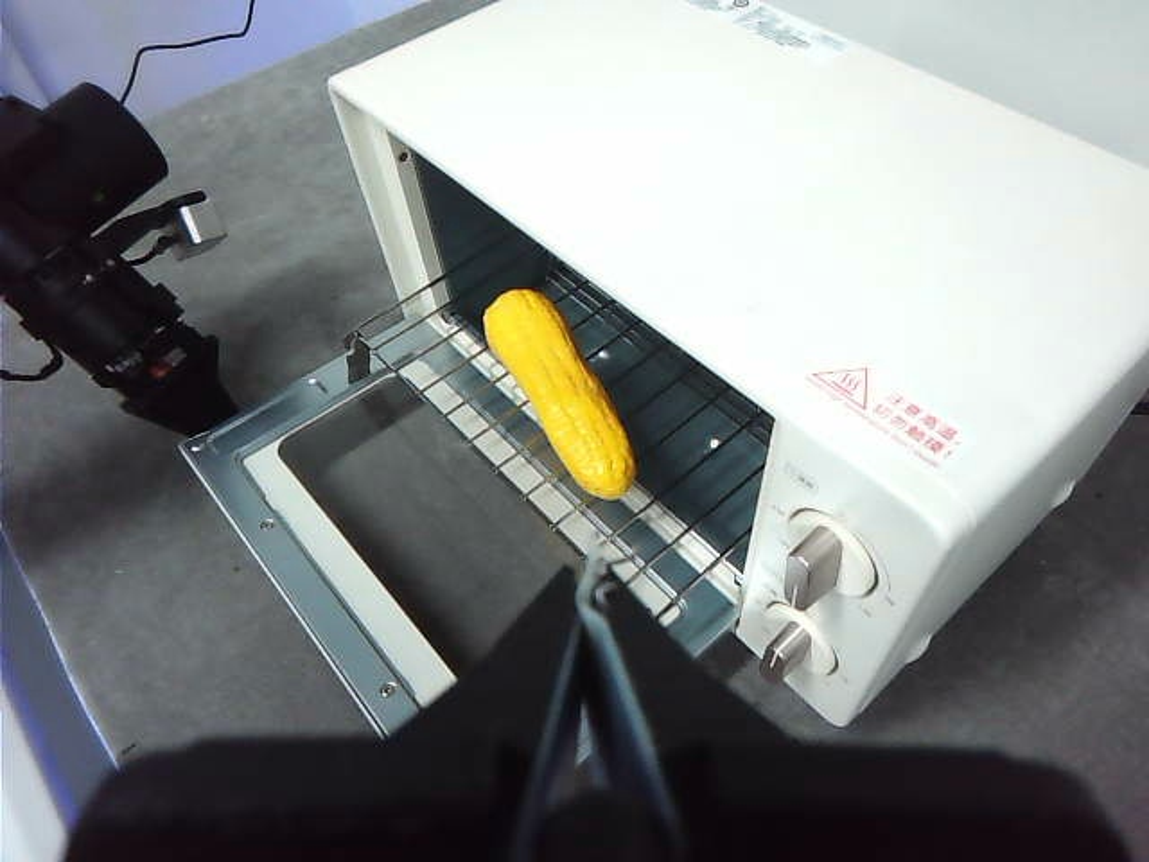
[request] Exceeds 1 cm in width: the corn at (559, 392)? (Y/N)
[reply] Y
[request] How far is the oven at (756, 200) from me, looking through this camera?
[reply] ~33 cm
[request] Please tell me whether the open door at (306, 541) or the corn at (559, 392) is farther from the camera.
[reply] the open door
